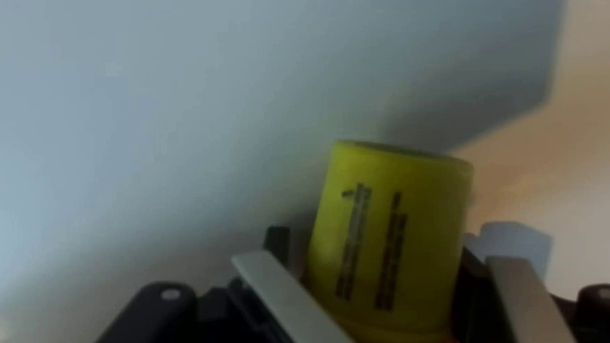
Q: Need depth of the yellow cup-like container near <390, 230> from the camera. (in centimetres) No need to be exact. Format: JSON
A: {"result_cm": 13}
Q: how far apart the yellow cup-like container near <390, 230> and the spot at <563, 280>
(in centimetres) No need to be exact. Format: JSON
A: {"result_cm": 10}
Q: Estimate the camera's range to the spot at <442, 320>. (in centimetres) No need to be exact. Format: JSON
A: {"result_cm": 13}
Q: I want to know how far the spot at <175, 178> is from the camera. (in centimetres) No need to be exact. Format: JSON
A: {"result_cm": 16}
